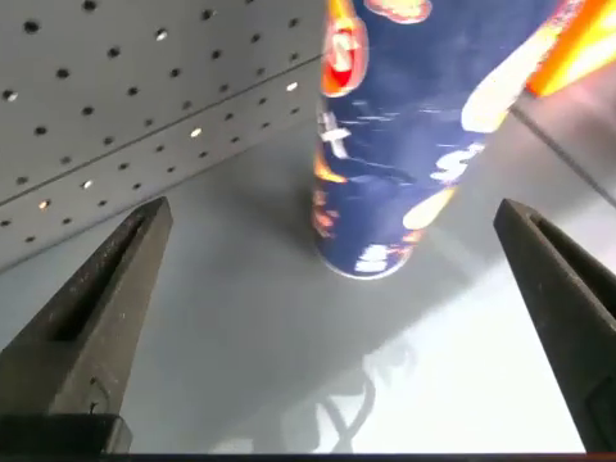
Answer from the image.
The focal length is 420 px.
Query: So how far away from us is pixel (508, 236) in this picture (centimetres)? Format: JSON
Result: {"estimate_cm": 12.0}
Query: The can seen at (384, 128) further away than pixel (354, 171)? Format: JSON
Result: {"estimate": false}
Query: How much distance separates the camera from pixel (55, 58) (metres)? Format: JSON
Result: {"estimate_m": 0.186}
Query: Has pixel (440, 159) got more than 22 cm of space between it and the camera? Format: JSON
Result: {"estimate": false}
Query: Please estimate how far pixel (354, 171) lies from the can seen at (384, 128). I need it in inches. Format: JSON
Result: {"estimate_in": 1.1}
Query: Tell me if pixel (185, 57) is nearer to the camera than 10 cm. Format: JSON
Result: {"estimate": false}
